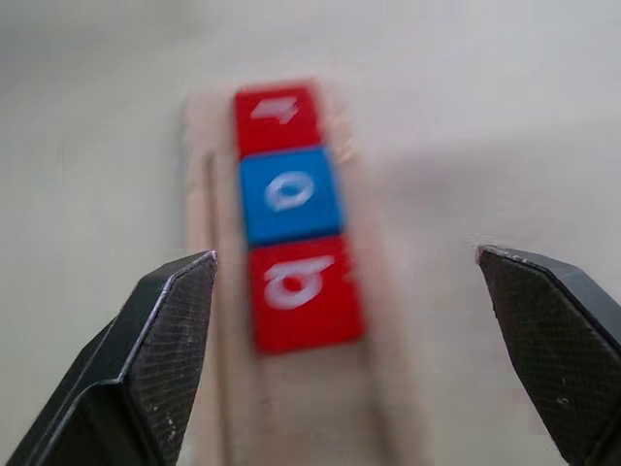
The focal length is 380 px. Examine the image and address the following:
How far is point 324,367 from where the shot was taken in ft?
0.36

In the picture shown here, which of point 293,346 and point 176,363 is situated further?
point 293,346

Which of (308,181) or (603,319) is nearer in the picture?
(603,319)

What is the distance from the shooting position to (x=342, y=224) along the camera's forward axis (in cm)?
12.4

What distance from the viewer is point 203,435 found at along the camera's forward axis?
0.10m

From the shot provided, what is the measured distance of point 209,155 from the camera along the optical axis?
0.14 m

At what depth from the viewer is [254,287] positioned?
0.374 ft

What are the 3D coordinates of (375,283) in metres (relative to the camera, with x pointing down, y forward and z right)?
(0.016, 0.120, 0.022)

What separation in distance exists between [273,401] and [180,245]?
5.9cm

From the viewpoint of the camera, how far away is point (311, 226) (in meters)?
0.12

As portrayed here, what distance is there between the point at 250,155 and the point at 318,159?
0.078 feet

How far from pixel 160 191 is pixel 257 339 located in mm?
66

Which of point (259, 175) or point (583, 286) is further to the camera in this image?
point (259, 175)

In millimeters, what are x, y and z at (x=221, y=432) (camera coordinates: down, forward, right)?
(54, 102, -23)

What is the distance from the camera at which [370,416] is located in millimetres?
104

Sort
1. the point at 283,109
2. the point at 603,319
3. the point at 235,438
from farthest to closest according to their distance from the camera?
the point at 283,109 → the point at 235,438 → the point at 603,319

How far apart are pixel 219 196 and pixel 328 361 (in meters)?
0.07

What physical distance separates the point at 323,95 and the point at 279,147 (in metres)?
0.04

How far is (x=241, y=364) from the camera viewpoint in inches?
4.29

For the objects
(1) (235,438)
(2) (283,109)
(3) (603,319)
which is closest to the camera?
(3) (603,319)

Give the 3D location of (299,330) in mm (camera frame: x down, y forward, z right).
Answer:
(28, 108, -2)

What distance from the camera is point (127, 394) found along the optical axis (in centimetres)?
5.6
